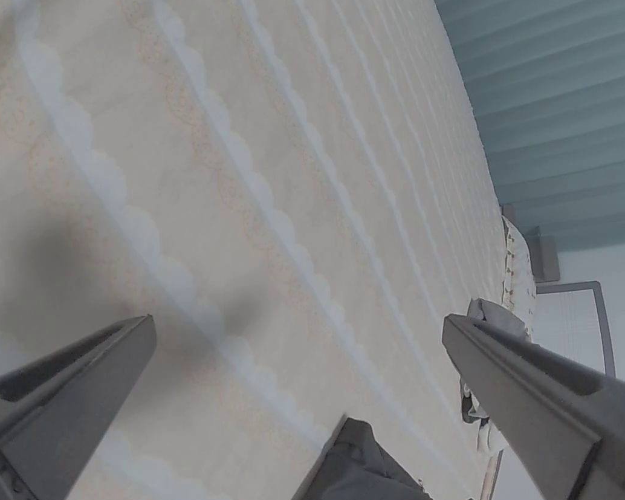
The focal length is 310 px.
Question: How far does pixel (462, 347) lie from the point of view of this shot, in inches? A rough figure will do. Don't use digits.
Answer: four inches

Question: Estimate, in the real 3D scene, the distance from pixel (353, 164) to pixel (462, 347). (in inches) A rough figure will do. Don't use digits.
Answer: nine inches

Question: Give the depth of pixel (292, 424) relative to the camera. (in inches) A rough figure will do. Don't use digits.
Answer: eight inches

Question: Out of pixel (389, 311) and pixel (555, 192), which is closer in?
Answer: pixel (389, 311)

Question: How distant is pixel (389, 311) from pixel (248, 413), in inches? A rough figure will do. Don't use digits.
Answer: seven inches

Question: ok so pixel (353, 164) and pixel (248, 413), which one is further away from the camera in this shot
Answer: pixel (353, 164)

